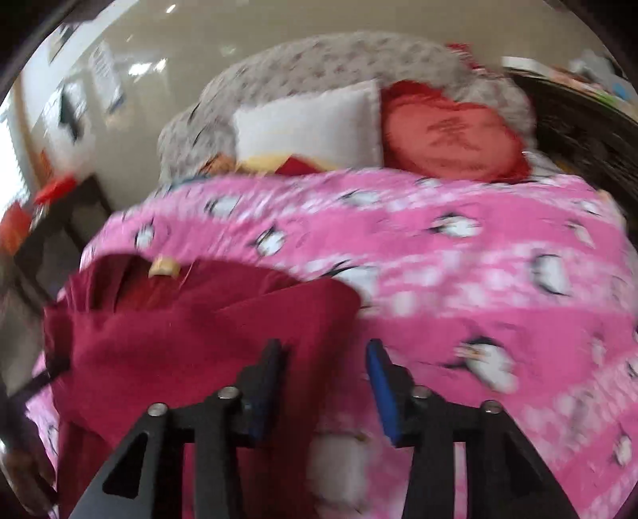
depth to the blanket at (477, 279) (cm) = 17.0
camera range gap the garment at (191, 319) over the spot at pixel (207, 385) (cm) = 2.9
farther of the spot at pixel (303, 219) and the spot at pixel (304, 108) = spot at pixel (304, 108)
depth at the spot at pixel (142, 368) (cm) = 12.7
deeper object, the spot at pixel (392, 84) vs the spot at pixel (158, 382) = spot at pixel (392, 84)
3D dist the garment at (191, 319) to the blanket at (477, 279) (cm) = 21.7
distance the spot at pixel (207, 385) to the spot at pixel (392, 84) (cm) = 76.7
